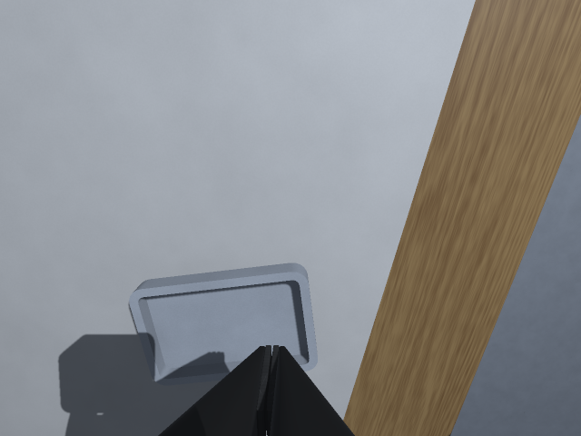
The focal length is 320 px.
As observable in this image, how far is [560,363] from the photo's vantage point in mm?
1315

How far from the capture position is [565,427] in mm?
1410

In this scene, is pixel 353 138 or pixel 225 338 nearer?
pixel 353 138

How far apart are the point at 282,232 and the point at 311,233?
17 mm

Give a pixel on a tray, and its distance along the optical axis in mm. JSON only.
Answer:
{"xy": [222, 321], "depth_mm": 204}

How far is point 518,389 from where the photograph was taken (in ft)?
4.44

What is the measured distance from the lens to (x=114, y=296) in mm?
203

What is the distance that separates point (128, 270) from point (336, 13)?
18.4cm

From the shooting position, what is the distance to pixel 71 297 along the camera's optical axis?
0.666 ft

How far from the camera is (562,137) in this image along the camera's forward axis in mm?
176

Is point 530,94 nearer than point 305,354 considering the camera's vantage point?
Yes

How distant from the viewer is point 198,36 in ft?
0.53

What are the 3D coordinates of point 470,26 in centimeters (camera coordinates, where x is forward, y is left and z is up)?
(16.1, -9.0, 9.6)

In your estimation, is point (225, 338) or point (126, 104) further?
point (225, 338)

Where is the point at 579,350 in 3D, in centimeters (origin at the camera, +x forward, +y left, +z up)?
(129.6, -116.6, -53.3)

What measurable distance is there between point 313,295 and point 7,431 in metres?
0.25

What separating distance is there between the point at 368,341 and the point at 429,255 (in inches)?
2.77

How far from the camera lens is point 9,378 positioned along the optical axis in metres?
0.22
